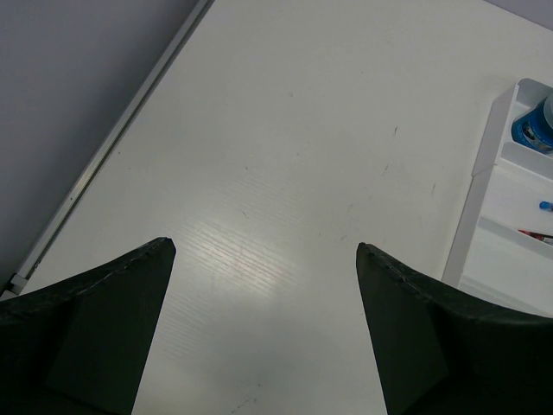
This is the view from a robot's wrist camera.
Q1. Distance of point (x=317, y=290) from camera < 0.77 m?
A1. yes

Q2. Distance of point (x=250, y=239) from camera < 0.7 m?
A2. yes

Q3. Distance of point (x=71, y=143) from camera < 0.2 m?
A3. no

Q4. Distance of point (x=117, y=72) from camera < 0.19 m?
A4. no

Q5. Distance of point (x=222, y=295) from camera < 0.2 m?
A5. no

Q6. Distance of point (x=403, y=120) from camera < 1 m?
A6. yes

